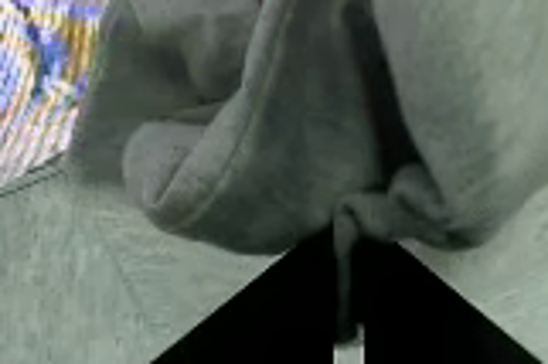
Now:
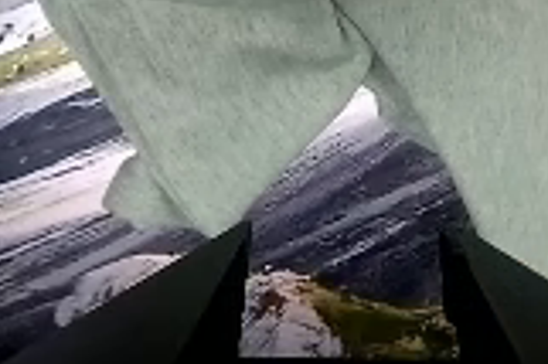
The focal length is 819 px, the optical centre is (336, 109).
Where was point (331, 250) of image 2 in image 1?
out of view
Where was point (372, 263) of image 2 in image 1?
out of view
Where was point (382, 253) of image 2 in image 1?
out of view
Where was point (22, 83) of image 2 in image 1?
out of view
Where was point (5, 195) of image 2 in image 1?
out of view
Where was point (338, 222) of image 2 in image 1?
out of view
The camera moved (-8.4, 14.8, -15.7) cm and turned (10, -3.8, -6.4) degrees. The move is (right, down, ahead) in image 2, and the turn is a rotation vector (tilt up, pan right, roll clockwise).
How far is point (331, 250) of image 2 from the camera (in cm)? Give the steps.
Match in image 1: out of view, so can't triangulate
Estimated depth ≈ 42.3 cm
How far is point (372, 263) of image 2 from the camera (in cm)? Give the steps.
Match in image 1: out of view, so can't triangulate
Estimated depth ≈ 43.1 cm
